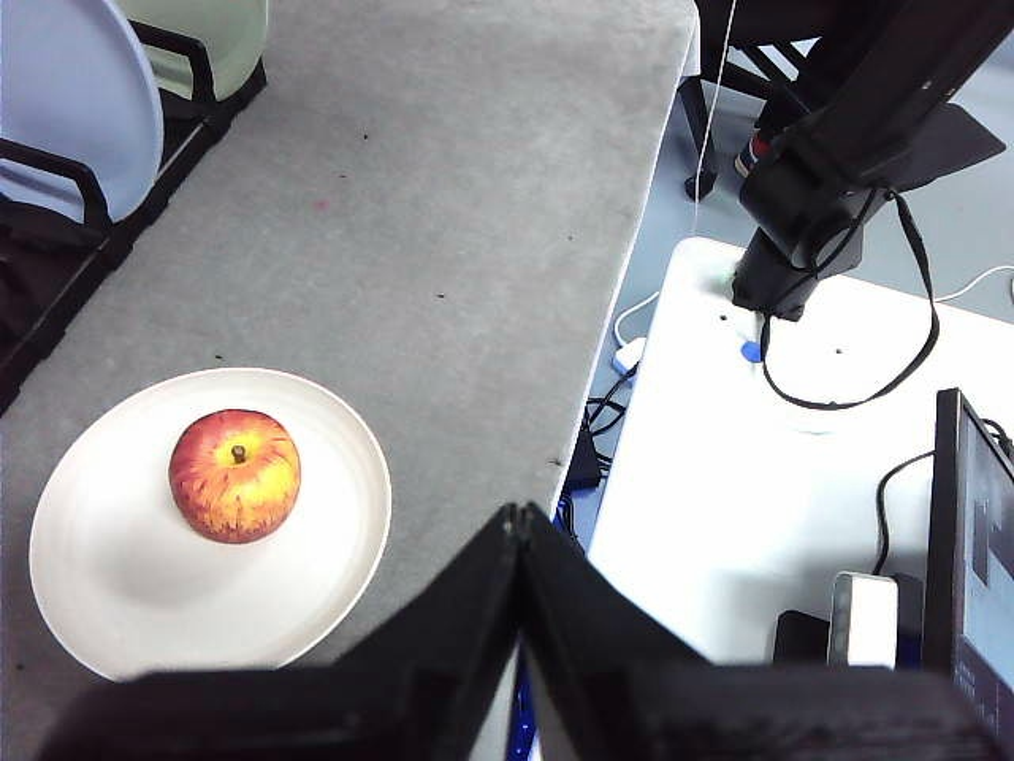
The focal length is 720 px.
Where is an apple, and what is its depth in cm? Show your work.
Pixel: (233, 463)
Opposite edges: (234, 409), (234, 543)
Apparent size = 543 - 409 = 134 px
True size ≈ 7.9 cm
Distance from the camera = focal length * true size / apparent size = 720 * 7.9 / 134 = 42.4 cm
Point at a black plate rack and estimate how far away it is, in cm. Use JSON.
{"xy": [57, 257], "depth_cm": 51.9}
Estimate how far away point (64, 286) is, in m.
0.503
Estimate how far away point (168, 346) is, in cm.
51.2
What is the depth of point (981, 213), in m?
1.845
